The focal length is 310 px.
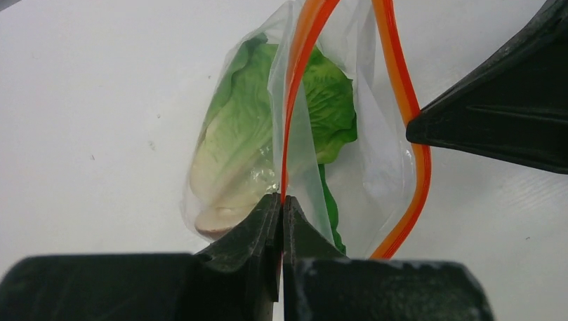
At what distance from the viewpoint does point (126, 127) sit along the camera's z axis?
366 mm

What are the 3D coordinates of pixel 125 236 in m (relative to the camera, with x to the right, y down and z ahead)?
(-0.179, 0.086, 0.344)

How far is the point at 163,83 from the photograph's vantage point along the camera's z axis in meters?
0.370

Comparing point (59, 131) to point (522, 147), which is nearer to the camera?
point (522, 147)

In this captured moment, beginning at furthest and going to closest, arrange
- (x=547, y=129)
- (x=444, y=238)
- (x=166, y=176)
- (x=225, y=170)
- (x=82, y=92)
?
(x=82, y=92) → (x=166, y=176) → (x=444, y=238) → (x=225, y=170) → (x=547, y=129)

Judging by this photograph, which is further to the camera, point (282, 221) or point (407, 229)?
point (407, 229)

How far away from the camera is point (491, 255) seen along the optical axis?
0.986ft

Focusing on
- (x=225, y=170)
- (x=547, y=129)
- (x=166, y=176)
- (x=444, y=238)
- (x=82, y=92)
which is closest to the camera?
(x=547, y=129)

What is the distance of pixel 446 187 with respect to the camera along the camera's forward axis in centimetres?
31.6

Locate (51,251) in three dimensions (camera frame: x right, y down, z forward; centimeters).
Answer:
(-26.5, 10.4, 34.9)

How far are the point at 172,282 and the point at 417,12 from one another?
0.406 metres

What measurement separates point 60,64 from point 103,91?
0.071m

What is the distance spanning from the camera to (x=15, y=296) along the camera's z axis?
32 mm

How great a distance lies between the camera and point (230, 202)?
28.8 cm

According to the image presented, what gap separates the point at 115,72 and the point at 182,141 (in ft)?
0.414

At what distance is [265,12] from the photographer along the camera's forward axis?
372 mm

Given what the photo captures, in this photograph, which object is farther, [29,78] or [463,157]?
[29,78]

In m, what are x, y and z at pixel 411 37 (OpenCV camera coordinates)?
(0.147, -0.142, 0.348)

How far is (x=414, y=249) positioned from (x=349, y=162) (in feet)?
0.367

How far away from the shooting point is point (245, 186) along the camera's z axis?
0.281m

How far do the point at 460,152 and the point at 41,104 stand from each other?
497mm

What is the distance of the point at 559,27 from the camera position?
0.122m

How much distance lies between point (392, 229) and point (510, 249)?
120 millimetres
